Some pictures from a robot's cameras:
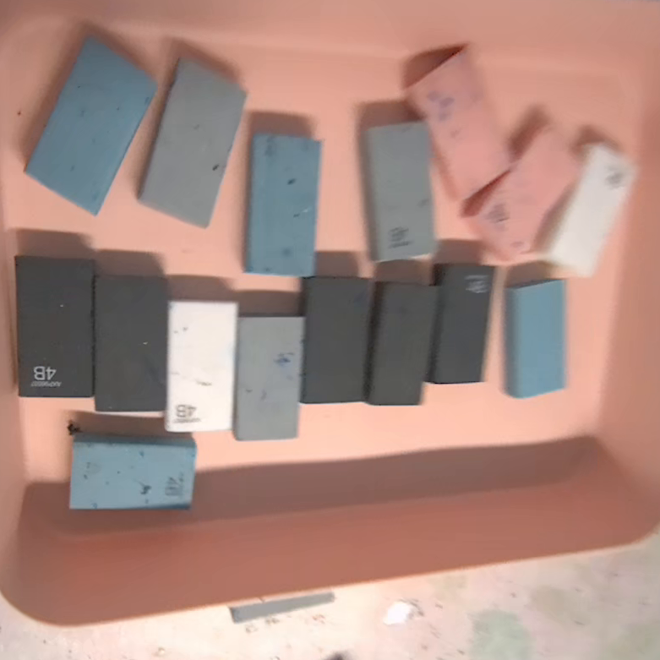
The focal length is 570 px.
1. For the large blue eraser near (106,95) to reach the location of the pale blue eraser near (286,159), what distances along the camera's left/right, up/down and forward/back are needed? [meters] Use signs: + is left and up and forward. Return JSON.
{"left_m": -0.058, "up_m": -0.013, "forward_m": 0.016}
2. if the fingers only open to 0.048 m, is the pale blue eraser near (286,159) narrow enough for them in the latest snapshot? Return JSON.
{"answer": true}
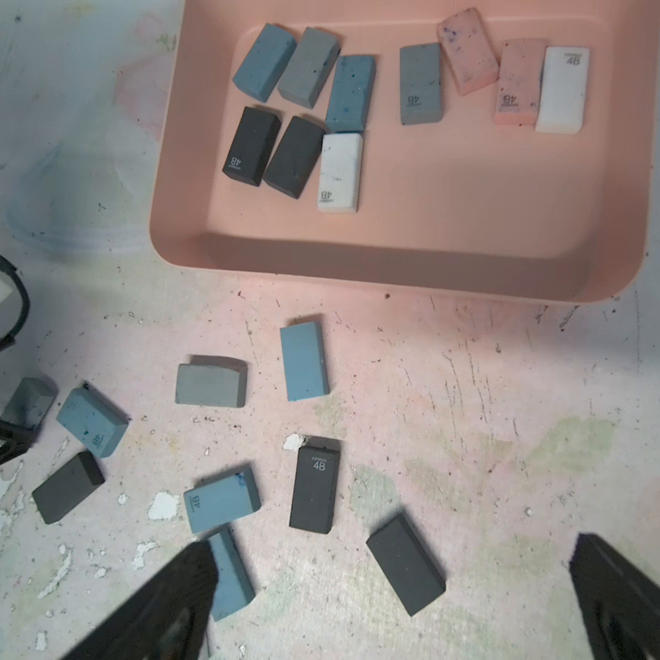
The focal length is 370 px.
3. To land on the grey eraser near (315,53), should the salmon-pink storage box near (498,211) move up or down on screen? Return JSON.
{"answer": "up"}
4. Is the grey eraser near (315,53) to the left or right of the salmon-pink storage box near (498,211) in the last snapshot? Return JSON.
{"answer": "left"}
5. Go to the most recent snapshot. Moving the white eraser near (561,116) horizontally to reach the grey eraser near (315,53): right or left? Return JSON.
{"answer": "left"}
